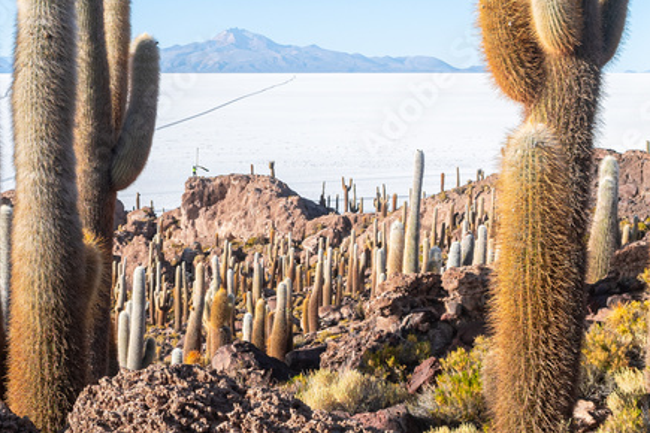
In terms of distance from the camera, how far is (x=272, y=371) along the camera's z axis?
29.4 ft

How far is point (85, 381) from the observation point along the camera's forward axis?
18.9ft

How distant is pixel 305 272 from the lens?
16.6m

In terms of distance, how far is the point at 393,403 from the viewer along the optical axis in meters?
8.31

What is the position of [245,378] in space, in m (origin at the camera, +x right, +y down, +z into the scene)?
(-0.69, 1.38, 8.21)

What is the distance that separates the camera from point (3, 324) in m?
6.35

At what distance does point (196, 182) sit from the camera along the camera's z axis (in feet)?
76.6

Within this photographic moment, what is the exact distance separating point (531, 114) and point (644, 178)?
17.3 metres

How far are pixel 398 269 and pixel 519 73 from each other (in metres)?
8.83

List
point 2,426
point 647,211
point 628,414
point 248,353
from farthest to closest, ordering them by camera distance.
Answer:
point 647,211
point 248,353
point 628,414
point 2,426

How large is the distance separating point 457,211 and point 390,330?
1064cm

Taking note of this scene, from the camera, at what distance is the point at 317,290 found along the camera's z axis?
45.7 feet

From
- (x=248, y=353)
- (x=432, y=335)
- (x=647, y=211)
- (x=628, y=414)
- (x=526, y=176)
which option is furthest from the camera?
(x=647, y=211)

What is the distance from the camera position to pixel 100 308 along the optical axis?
7946 mm

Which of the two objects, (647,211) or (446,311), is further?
(647,211)

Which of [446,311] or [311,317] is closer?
[446,311]

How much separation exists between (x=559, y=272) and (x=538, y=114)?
5.82 feet

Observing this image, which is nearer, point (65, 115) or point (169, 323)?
point (65, 115)

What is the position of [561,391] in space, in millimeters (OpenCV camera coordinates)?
(1273, 938, 5281)

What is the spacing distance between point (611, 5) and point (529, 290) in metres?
3.75

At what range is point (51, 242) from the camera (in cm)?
569

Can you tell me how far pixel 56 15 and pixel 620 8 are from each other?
4747 millimetres

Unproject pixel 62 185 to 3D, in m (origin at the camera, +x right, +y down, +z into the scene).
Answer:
(-1.64, -0.19, 5.76)
